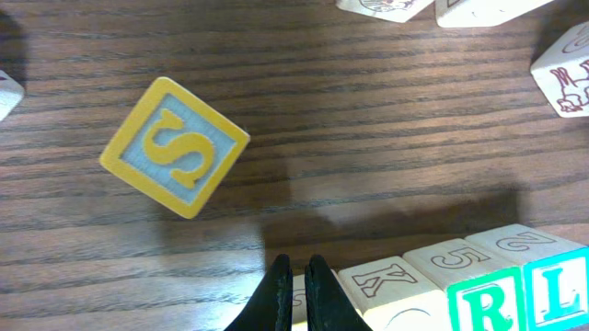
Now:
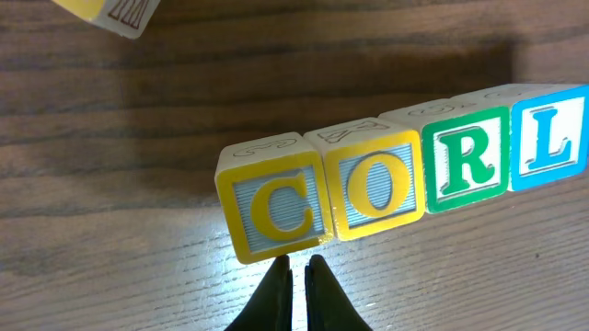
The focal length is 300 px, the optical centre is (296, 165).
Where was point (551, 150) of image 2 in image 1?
[562, 302]
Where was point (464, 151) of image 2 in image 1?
[484, 305]
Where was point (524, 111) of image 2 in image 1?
[533, 270]
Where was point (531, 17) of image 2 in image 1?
[529, 169]
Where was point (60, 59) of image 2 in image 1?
[142, 214]
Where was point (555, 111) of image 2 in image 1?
[561, 270]
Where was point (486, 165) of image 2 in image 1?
[504, 316]
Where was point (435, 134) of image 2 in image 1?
[458, 292]
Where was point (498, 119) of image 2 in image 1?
[511, 277]
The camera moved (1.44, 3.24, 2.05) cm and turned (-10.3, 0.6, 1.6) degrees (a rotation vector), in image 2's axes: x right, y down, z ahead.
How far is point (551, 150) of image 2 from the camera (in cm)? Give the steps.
Match in image 1: (562, 302)
Lens distortion: small
With the camera's turn undone = (562, 302) rotated by (10.3, -0.6, -1.6) degrees = (544, 234)
Disparity in y = 234 - 150 = 84 px
Pixels from centre = 234 - 165 = 69 px
Depth = (focal length * move down - pixels from centre * move ahead) / disparity = (300 * 3.24 - 69 * 2.05) / 84 = (972 - 141.45) / 84 = 830.55 / 84 = 9.9 cm
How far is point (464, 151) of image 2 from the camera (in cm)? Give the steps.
Match in image 1: (484, 305)
Lens distortion: small
With the camera's turn undone = (484, 305) rotated by (10.3, -0.6, -1.6) degrees = (471, 238)
Disparity in y = 238 - 151 = 87 px
Pixels from centre = 238 - 165 = 73 px
Depth = (focal length * move down - pixels from centre * move ahead) / disparity = (300 * 3.24 - 73 * 2.05) / 87 = (972 - 149.65) / 87 = 822.35 / 87 = 9.5 cm
